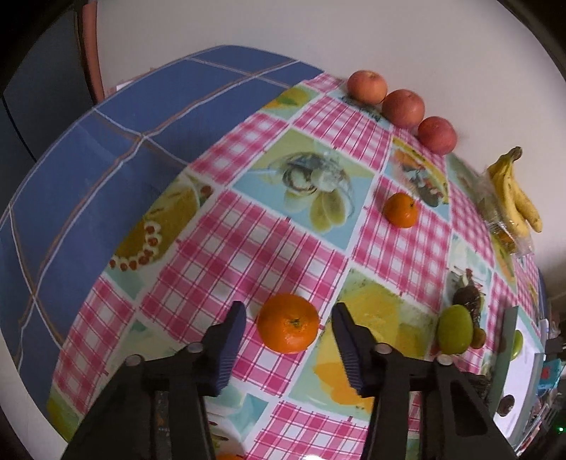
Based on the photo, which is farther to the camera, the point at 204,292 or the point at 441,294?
the point at 441,294

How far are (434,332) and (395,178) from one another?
0.181 m

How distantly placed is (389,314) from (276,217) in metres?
0.128

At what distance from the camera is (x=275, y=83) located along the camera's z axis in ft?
0.895

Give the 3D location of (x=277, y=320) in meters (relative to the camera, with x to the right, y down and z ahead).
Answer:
(-0.005, 0.041, 0.119)

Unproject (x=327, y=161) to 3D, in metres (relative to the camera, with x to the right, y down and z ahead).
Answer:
(0.043, -0.094, 0.217)

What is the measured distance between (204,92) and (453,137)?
1.350 feet

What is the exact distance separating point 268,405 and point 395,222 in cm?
19.4

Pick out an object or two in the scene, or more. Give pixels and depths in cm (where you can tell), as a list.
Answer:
- blue checked cloth (88, 184)
- smaller orange (400, 210): 18.4 cm

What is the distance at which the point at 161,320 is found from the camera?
12.9 centimetres

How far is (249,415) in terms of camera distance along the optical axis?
117mm

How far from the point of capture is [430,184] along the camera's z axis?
246 mm

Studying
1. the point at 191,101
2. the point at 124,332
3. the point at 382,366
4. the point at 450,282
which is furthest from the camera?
the point at 191,101

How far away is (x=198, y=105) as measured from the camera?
220 mm

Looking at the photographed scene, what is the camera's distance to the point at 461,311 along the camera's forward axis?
0.488ft

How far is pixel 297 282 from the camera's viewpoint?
0.162 m

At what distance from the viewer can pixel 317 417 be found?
12.4cm

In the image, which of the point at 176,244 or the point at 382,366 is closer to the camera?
the point at 382,366
